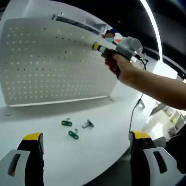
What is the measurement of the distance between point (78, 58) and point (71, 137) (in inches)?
12.83

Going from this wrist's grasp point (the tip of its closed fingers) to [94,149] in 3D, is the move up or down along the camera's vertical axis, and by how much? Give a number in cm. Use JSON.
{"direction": "down", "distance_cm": 15.8}

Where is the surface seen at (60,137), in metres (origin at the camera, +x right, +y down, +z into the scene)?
(-0.117, 0.162, 0.254)

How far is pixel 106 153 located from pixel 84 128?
0.15 m

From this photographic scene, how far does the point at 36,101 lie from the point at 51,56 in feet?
0.71

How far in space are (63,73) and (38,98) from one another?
0.543ft

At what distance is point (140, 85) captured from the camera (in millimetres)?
211

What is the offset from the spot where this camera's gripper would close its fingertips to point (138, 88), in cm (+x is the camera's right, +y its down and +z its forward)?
(14.9, -6.6, 9.8)

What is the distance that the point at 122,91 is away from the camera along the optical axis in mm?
938

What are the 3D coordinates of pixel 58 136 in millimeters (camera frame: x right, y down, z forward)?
(-123, 159, 253)

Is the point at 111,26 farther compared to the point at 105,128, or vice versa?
the point at 111,26

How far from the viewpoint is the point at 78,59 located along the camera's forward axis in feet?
1.10

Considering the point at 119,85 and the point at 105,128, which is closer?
the point at 105,128

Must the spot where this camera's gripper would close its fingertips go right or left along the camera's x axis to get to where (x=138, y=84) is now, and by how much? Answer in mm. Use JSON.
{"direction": "right", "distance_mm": 146}

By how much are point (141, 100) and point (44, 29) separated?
0.97 metres

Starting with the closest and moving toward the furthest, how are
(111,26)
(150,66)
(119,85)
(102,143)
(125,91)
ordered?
1. (102,143)
2. (125,91)
3. (119,85)
4. (111,26)
5. (150,66)

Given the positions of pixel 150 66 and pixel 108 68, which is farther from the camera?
pixel 150 66

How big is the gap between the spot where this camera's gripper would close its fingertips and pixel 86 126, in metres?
0.24

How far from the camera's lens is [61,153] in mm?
199

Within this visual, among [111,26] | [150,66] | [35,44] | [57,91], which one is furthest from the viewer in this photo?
[150,66]

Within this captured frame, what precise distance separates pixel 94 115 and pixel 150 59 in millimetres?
5735

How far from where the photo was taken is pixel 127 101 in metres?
0.75

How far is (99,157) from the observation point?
0.770 ft

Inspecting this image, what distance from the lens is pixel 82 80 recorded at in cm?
42.0

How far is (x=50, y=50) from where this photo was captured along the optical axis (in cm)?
24.2

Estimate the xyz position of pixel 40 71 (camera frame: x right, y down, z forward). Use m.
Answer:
(-0.198, -0.086, 0.263)

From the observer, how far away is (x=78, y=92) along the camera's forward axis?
0.45 meters
